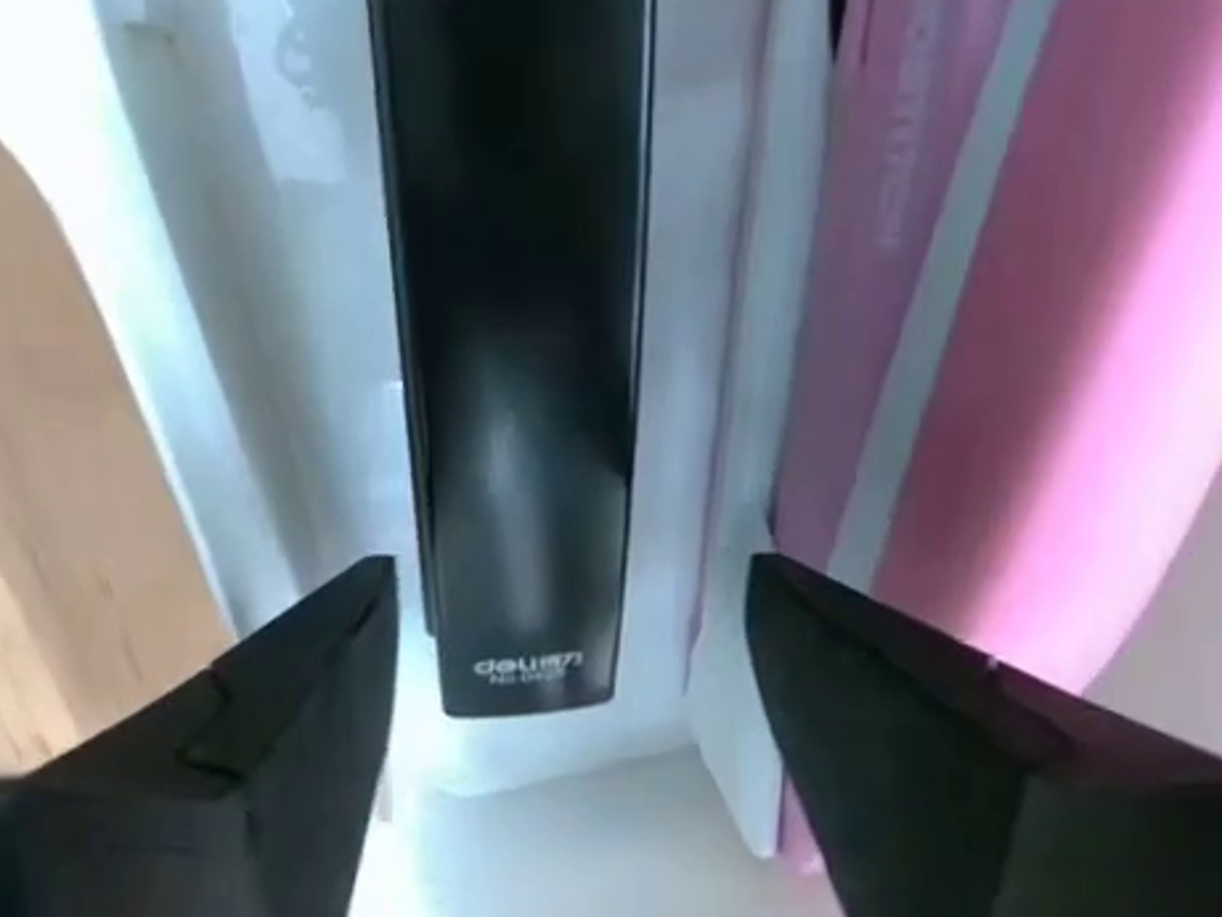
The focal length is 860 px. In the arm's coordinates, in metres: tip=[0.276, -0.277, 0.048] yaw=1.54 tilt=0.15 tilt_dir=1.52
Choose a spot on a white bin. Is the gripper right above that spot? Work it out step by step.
White bin: at (237, 361)
Spot straight below the gripper: (572, 560)
Error right in the picture ≈ -0.048 m
Error up in the picture ≈ 0.018 m
Picture right, in the arm's axes = (cos(yaw), sin(yaw)) = (cos(1.54), sin(1.54)) = (0.031, 1.000)
Picture up, in the arm's axes = (-sin(yaw), cos(yaw)) = (-1.000, 0.031)
Move = error right × picture right + error up × picture up = -0.048 × (0.031, 1.000) + 0.018 × (-1.000, 0.031) = (-0.019, -0.047) m
New position = tip + move = (0.276, -0.277) + (-0.019, -0.047) = (0.257, -0.324) m
Length of the move = √((-0.019)² + (-0.047)²) = 0.051 m
Lined up (within 0.02 m)? 0.051 ≥ 0.02, so no
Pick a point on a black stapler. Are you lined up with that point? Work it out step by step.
Black stapler: at (512, 337)
Spot straight below the gripper: (572, 560)
Error right in the picture ≈ -0.009 m
Error up in the picture ≈ 0.032 m
Picture right, in the arm's axes = (cos(yaw), sin(yaw)) = (cos(1.54), sin(1.54)) = (0.031, 1.000)
Picture up, in the arm's axes = (-sin(yaw), cos(yaw)) = (-1.000, 0.031)
Move = error right × picture right + error up × picture up = -0.009 × (0.031, 1.000) + 0.032 × (-1.000, 0.031) = (-0.032, -0.008) m
New position = tip + move = (0.276, -0.277) + (-0.032, -0.008) = (0.244, -0.285) m
Length of the move = √((-0.032)² + (-0.008)²) = 0.033 m
Lined up (within 0.02 m)? 0.033 ≥ 0.02, so no
